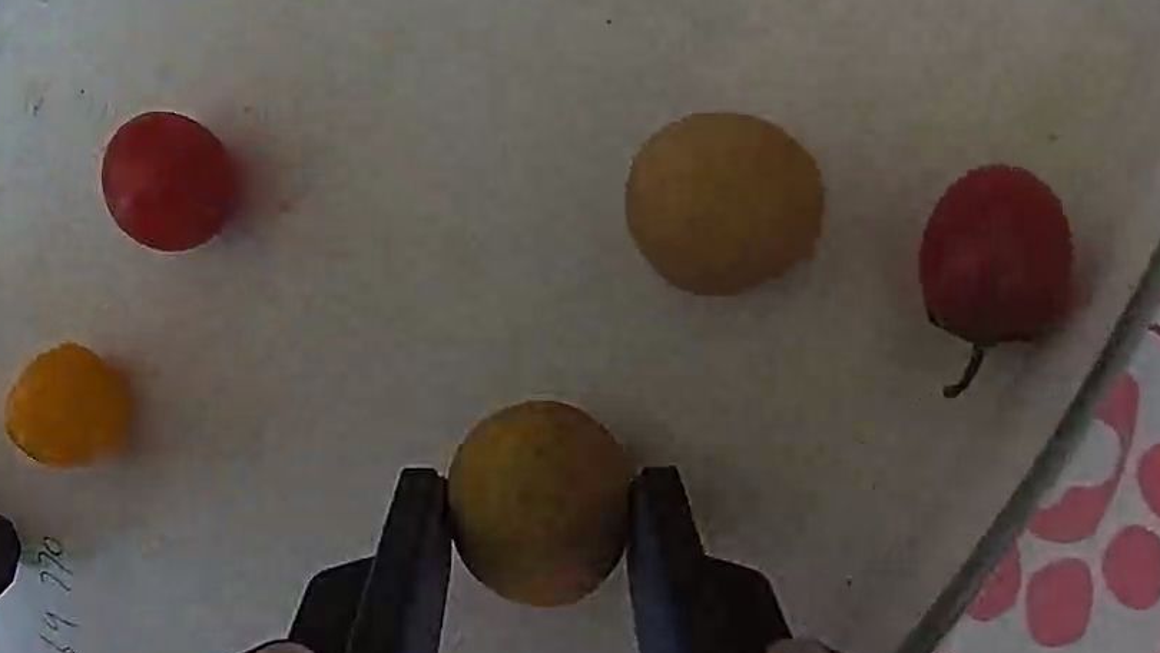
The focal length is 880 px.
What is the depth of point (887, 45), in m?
0.12
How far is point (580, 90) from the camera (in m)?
0.13
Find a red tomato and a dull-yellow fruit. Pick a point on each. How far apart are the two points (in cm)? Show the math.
Red tomato: at (168, 181), depth ≈ 12.4 cm
Dull-yellow fruit: at (542, 477), depth ≈ 10.9 cm
Difference in the image plane ≈ 6.9 cm
Depth difference = 12.4 - 10.9 = 1.5 cm
Total distance = √(difference in the image plane² + depth difference²) = √(6.9² + 1.5²) = 7.1 cm
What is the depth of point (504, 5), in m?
0.13
